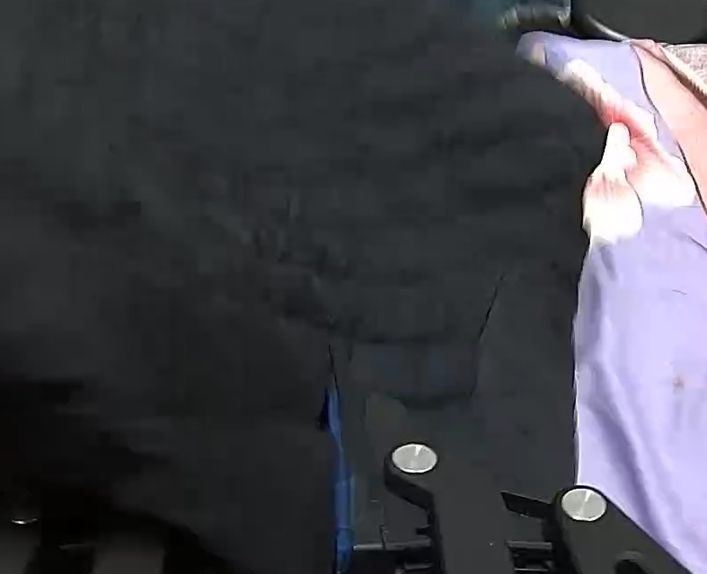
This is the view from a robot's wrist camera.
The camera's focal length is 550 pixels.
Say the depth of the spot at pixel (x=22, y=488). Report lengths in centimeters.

7.0 centimeters

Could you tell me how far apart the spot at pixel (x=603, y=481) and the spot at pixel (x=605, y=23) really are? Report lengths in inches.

34.1 inches

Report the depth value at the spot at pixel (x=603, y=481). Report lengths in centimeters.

30.9 centimeters

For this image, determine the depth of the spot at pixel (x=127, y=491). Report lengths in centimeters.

7.2 centimeters

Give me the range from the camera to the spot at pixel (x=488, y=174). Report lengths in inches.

7.9 inches

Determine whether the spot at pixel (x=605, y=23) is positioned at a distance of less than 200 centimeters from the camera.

yes

